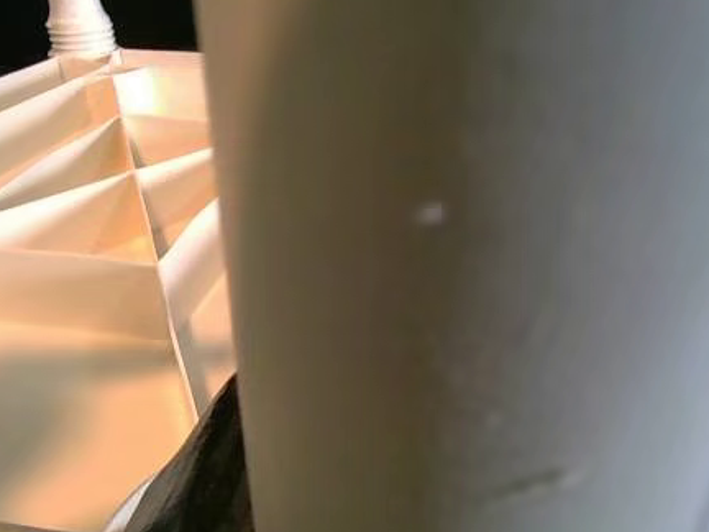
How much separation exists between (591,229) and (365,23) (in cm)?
1.9

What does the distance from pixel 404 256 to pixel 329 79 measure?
0.042 feet

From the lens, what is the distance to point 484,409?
48 millimetres

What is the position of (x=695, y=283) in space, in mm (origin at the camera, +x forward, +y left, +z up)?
(43, -23, -1)

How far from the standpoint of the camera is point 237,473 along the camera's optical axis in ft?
0.211

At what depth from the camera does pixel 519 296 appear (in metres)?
0.044

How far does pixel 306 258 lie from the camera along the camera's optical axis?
0.049 m

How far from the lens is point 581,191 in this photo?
41mm

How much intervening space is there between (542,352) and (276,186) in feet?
0.073

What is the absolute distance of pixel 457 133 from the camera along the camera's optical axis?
4.2cm

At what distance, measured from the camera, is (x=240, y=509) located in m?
0.061

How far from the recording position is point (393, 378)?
0.161ft

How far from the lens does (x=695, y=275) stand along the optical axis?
43 millimetres

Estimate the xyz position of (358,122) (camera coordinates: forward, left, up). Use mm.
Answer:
(44, 0, 9)

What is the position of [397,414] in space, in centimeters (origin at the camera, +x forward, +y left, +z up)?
(5.0, -0.3, -1.1)

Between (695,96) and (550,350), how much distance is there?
1.8 cm

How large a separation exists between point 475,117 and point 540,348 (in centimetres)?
1.6
